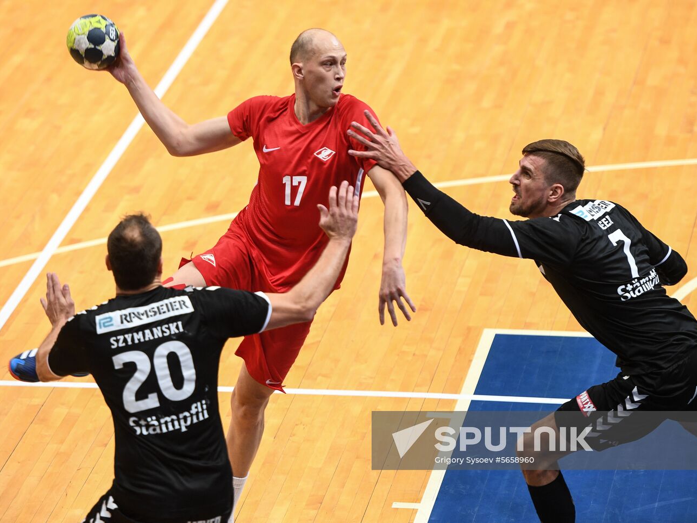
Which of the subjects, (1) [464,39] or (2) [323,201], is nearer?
(2) [323,201]

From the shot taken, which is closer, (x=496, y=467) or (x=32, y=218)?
(x=496, y=467)

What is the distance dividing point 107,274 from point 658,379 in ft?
28.8

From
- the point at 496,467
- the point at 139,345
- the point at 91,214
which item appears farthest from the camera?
the point at 91,214

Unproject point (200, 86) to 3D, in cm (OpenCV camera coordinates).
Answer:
(-172, -202, 2432)

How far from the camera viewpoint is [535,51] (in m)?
24.7

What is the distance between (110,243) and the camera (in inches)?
363

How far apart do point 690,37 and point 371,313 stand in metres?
8.32

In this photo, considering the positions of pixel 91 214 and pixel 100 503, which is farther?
pixel 91 214

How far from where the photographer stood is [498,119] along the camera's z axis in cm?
2271

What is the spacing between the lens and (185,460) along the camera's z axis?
943 centimetres

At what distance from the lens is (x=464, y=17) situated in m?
26.2

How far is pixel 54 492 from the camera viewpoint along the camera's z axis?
1469 cm

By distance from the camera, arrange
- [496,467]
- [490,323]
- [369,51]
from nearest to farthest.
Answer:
[496,467], [490,323], [369,51]

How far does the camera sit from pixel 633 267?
11.6 m

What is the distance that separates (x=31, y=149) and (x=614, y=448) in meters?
9.93

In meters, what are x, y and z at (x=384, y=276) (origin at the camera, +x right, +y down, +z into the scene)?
(0.19, 0.08, 10.91)

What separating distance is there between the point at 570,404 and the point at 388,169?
167 cm

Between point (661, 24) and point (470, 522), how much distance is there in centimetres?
1285

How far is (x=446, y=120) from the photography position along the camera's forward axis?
2286 centimetres

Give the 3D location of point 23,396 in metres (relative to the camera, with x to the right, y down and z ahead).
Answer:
(-2.60, 1.08, 16.78)

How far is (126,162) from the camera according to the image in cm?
2229

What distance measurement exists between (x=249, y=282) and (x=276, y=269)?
0.87 feet
